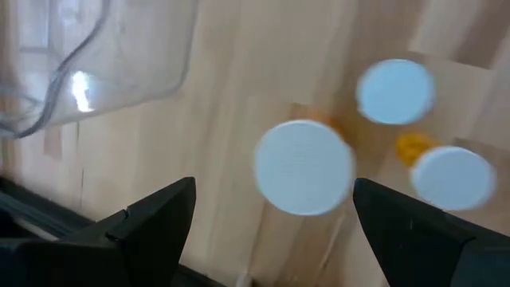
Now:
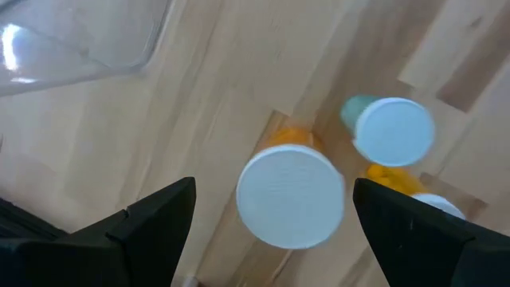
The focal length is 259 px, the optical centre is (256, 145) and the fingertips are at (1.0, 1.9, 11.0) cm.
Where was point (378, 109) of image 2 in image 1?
[377, 73]
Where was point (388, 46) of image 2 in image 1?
[389, 19]
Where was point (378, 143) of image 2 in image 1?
[382, 104]
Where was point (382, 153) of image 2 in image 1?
[388, 113]
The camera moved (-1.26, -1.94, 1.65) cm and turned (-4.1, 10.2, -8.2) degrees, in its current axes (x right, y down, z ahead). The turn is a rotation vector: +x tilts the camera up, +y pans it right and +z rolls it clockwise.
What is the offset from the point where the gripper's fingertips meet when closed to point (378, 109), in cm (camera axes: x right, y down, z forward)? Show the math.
Match in image 1: (377, 73)
Lens distortion: small
With the camera's turn undone = (377, 73) rotated by (4.1, -10.2, 8.2) degrees = (336, 72)
Disparity in x = 336 - 378 = -42 px
Pixels from centre = 336 - 256 = 80 px
Depth = (focal length * move right - pixels from centre * move ahead) / disparity = (259 * (-1.26) - 80 * 1.65) / (-42) = (-326.34 - 132) / (-42) = -458.34 / (-42) = 10.9 cm
Right of the camera = (x - centre x) * depth / focal length = (378 - 256) * 10.9 / 259 = 5.1 cm
Down from the camera = (y - centre y) * depth / focal length = (109 - 145) * 10.9 / 259 = -1.5 cm
From the fingertips = (right, down, depth) - fingertips = (5.1, -1.5, 10.9) - (1.0, 1.9, 11.0) = (4.1, -3.4, -0.1) cm
Between the fingers? no
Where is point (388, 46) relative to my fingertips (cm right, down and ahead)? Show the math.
Match in image 1: (389, 19)
Lens distortion: small
With the camera's turn undone = (389, 19) rotated by (4.1, -10.2, 8.2) degrees = (355, 23)
Disparity in x = 355 - 388 = -33 px
Pixels from centre = 355 - 256 = 99 px
Depth = (focal length * move right - pixels from centre * move ahead) / disparity = (259 * (-1.26) - 99 * 1.65) / (-33) = (-326.34 - 163.35) / (-33) = -489.69 / (-33) = 14.8 cm
Right of the camera = (x - centre x) * depth / focal length = (388 - 256) * 14.8 / 259 = 7.5 cm
Down from the camera = (y - centre y) * depth / focal length = (46 - 145) * 14.8 / 259 = -5.7 cm
From the fingertips = (right, down, depth) - fingertips = (7.5, -5.7, 14.8) - (1.0, 1.9, 11.0) = (6.5, -7.6, 3.8) cm
Between the fingers? no
